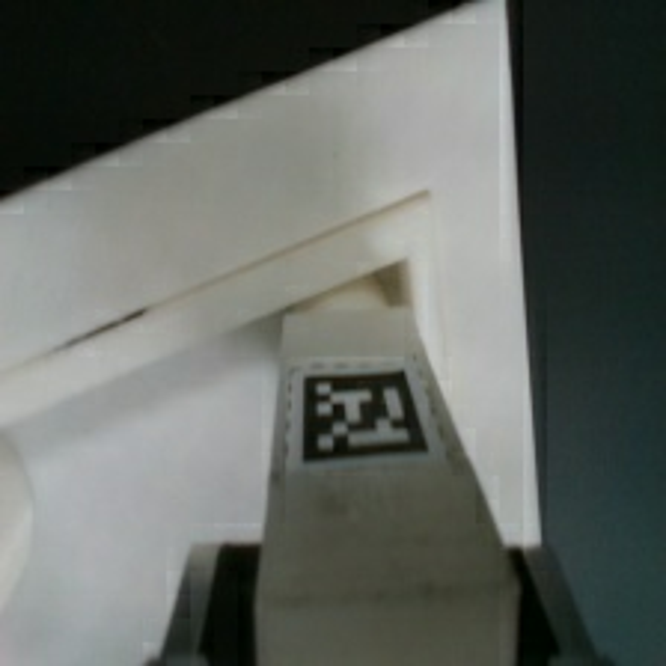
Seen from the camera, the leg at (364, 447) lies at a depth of 73mm.
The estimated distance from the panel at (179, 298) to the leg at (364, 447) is 56mm.
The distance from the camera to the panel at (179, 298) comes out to 108mm.
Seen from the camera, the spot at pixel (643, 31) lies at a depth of 132mm.
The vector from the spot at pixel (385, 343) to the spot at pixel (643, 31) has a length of 97mm.
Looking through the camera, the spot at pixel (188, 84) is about 127mm away.
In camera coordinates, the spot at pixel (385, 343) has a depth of 95mm.
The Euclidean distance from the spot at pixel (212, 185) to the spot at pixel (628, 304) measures 126mm.
